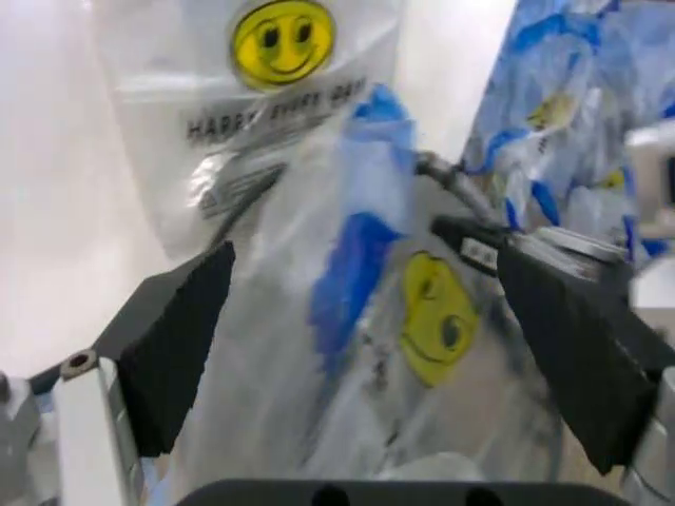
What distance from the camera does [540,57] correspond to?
2.607 ft

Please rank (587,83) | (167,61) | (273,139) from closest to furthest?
1. (167,61)
2. (273,139)
3. (587,83)

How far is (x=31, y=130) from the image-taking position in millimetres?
316

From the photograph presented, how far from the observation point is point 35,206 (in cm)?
35.2

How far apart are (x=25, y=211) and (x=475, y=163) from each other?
0.834 meters

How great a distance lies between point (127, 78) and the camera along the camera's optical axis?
11.76 inches

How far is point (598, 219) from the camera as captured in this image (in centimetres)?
70.8

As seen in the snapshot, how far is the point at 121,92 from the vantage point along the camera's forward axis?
0.303 metres

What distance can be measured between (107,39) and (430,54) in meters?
0.462

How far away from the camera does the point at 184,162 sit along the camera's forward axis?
0.356 m

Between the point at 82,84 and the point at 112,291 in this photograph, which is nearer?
the point at 82,84

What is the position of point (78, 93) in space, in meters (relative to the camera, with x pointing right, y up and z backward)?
(-0.241, 0.115, -0.320)

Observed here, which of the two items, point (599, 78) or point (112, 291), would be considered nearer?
point (112, 291)

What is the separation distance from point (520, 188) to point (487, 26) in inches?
13.24

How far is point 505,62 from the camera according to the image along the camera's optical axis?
84.3 centimetres

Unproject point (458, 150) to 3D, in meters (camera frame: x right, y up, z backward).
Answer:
(0.288, 0.185, -0.796)

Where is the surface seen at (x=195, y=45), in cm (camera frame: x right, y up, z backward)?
(-12.5, 14.2, -30.7)

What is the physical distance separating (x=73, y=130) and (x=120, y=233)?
0.113 m

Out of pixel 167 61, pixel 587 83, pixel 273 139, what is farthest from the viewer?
pixel 587 83

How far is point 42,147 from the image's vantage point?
1.074 ft

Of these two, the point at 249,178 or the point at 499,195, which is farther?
the point at 499,195

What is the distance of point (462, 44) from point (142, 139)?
20.62 inches

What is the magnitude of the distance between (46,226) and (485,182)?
33.48 inches
